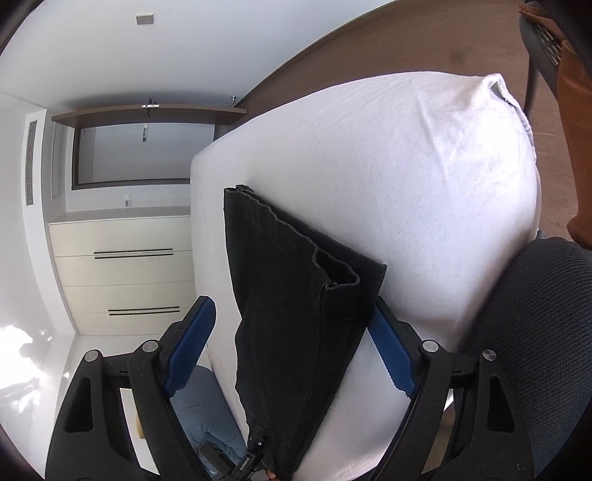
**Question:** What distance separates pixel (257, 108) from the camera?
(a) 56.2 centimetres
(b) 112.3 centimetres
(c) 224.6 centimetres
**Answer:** (c)

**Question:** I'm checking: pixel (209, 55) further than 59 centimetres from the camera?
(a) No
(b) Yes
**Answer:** (b)

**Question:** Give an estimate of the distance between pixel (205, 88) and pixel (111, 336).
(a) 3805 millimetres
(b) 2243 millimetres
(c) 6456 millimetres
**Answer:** (a)

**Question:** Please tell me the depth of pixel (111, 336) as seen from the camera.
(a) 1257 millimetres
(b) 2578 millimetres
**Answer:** (b)

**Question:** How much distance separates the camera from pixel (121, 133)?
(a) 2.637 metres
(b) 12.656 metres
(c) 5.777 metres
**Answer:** (a)

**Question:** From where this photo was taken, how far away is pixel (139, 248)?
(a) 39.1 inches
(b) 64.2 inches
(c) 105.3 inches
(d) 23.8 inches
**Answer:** (c)

